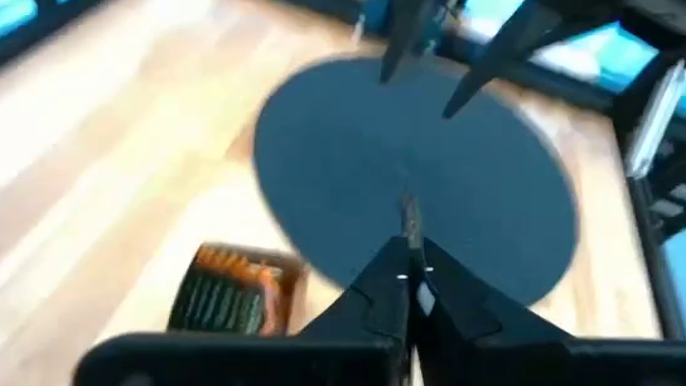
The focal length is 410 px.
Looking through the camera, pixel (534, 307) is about 37.7 centimetres away.
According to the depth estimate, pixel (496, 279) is 38.6 centimetres from the camera.
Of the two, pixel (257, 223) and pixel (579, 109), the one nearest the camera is pixel (257, 223).
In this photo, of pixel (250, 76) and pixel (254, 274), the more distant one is pixel (250, 76).
